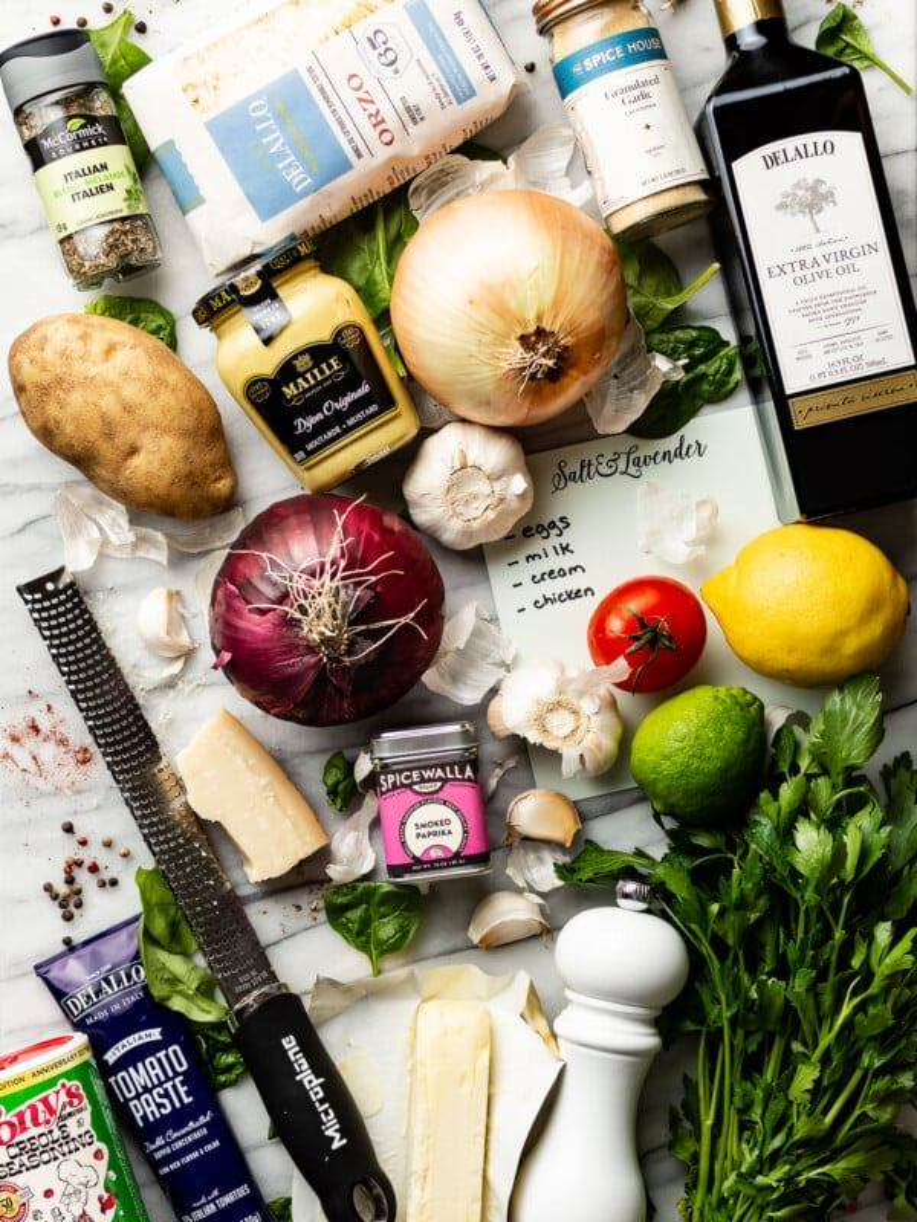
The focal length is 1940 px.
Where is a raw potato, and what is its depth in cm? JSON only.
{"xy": [123, 414], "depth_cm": 80.5}
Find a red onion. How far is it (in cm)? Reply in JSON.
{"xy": [326, 610], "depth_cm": 76.0}
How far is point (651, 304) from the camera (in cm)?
82.8
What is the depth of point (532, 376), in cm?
77.9
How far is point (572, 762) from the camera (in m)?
0.83
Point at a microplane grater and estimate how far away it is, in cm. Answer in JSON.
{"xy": [147, 785], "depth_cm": 83.7}
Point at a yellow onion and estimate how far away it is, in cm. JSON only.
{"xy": [508, 304], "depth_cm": 77.0}
